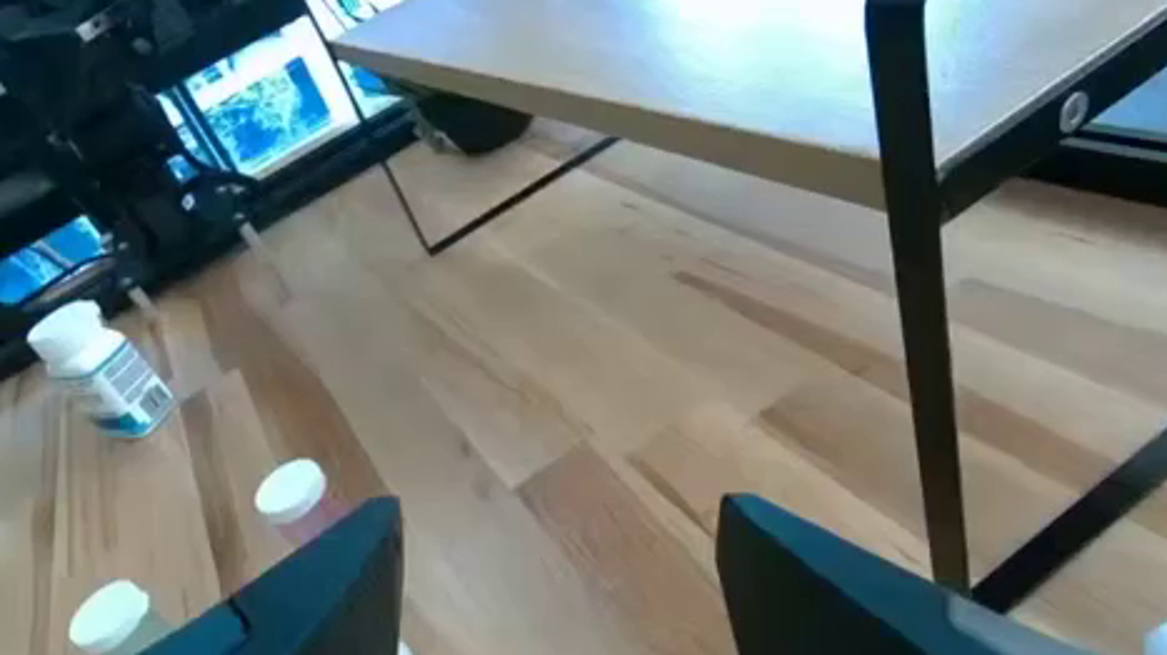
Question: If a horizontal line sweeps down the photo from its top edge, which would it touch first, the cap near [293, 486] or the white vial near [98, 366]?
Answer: The white vial

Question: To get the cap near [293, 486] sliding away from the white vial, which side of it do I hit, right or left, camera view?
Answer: Left

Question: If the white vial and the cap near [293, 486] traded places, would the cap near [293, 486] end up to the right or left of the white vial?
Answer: Left

